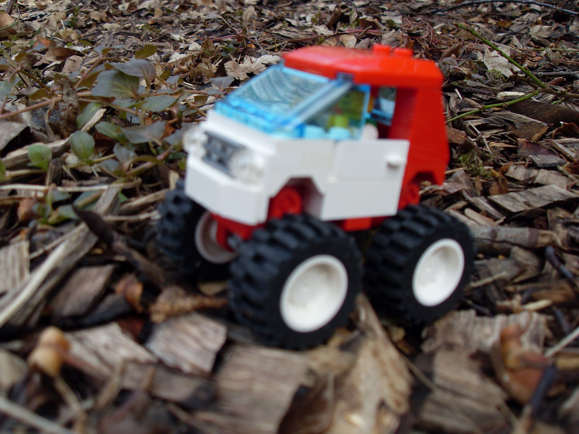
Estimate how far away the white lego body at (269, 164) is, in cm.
15.6
